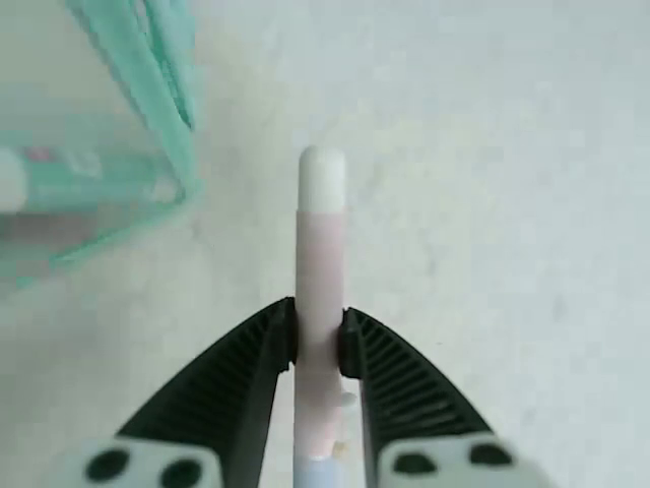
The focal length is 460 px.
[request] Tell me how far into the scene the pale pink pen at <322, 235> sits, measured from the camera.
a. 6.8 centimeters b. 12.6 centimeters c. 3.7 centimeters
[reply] b.
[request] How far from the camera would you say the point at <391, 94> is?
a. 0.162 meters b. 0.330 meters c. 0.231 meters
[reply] c.
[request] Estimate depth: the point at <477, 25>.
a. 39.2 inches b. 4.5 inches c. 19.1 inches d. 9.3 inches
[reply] d.
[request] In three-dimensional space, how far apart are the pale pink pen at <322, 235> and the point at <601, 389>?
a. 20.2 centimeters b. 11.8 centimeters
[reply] a.
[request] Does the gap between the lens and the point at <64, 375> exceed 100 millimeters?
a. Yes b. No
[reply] a.
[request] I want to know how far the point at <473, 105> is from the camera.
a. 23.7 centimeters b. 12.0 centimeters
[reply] a.
